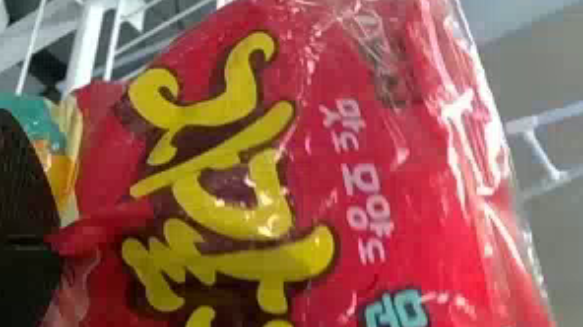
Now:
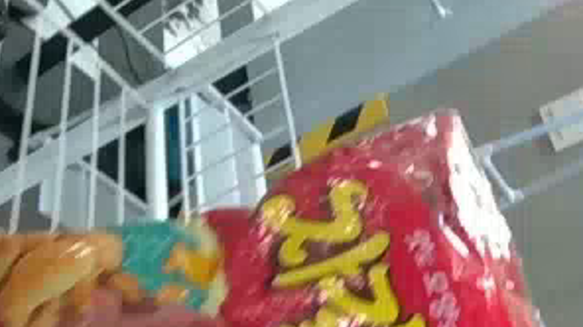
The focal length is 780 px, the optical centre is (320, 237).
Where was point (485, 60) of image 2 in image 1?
[544, 30]
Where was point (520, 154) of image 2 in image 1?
[571, 134]
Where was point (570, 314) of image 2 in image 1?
out of view
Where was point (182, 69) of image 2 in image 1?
out of view
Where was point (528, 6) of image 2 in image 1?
out of view
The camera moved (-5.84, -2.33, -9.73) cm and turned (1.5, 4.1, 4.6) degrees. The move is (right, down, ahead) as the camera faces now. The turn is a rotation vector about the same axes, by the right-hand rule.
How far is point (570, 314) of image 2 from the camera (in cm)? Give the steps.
In image 1: out of view, so can't triangulate
Estimated depth ≈ 148.1 cm
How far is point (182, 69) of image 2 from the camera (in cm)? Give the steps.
In image 1: out of view, so can't triangulate
Estimated depth ≈ 51.7 cm
